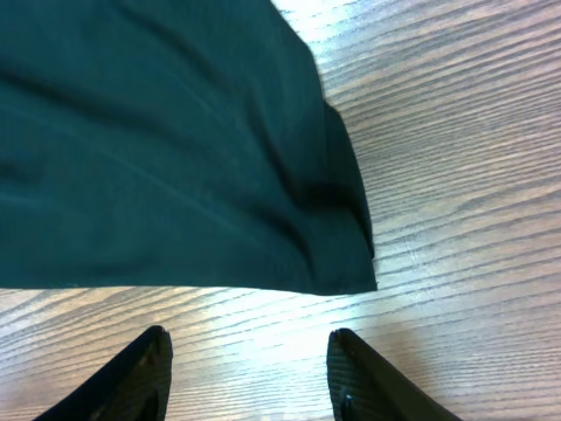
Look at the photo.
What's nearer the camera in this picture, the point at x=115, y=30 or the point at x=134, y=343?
The point at x=134, y=343 is closer to the camera.

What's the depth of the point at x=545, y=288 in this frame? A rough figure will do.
The point at x=545, y=288 sits about 25 centimeters away.

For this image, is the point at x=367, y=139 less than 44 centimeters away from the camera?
yes

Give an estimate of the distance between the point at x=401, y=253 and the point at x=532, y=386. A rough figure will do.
That's roughly 14 centimeters.

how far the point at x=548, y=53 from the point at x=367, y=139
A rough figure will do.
~9 centimeters

